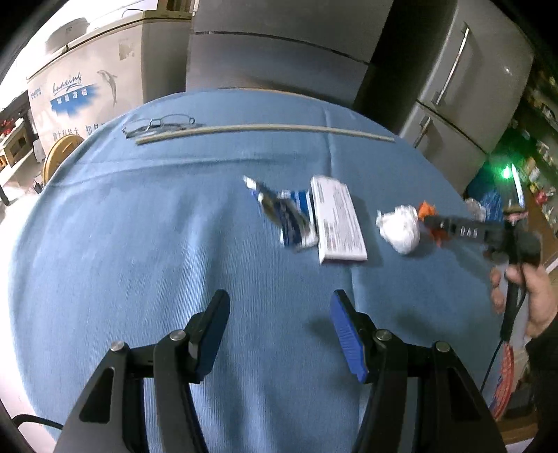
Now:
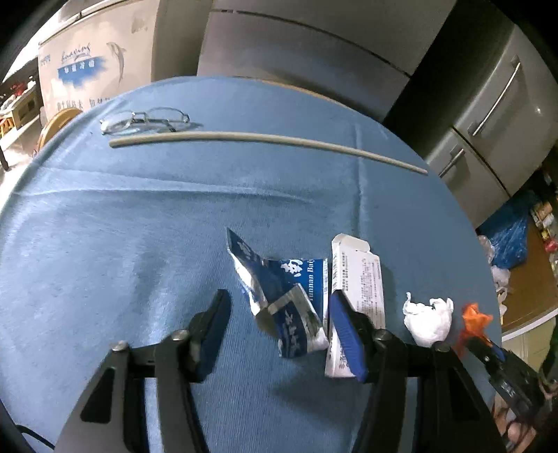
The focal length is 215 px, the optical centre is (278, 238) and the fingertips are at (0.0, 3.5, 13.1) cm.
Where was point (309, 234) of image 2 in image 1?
[294, 178]
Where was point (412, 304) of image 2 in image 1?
[382, 216]
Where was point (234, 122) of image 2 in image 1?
[230, 119]
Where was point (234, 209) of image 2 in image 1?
[238, 168]
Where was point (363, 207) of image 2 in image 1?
[333, 162]
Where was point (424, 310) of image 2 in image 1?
[391, 217]
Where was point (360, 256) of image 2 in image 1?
[331, 185]
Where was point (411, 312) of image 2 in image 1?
[382, 220]
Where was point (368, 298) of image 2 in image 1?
[342, 214]
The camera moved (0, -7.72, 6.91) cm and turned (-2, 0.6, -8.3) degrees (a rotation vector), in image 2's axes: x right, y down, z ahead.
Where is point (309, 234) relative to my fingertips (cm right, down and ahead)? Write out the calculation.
In image 1: (294, 178)
Lens distortion: small
Without the rotation = (294, 178) rotated by (2, -0.6, 8.3) degrees = (301, 173)
Parallax in y = 173 - 234 = -61 px
Pixels from centre = 173 - 238 = -65 px
Depth = (focal length * move down - pixels from centre * move ahead) / parallax = (215 * (-7.72) - (-65) * 6.91) / (-61) = (-1659.8 - (-449.15)) / (-61) = -1210.65 / (-61) = 19.8 cm
Right of the camera = (x - centre x) * depth / focal length = (309 - 278) * 19.8 / 215 = 2.9 cm
Down from the camera = (y - centre y) * depth / focal length = (234 - 238) * 19.8 / 215 = -0.4 cm
From the fingertips = (right, down, depth) - fingertips = (2.9, -0.4, 19.8) - (0.0, 3.5, 13.1) = (2.9, -3.9, 6.7) cm
Between the fingers? no
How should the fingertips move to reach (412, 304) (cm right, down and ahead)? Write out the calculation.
In image 1: (382, 216)
Lens distortion: too large to triangulate
Depth by eye ≈ 16.4 cm
Right of the camera ≈ 12.4 cm
Down from the camera ≈ 6.1 cm
From the fingertips = (right, down, depth) - fingertips = (12.4, 6.1, 16.4) - (0.0, 3.5, 13.1) = (12.4, 2.6, 3.3) cm
Between the fingers? no
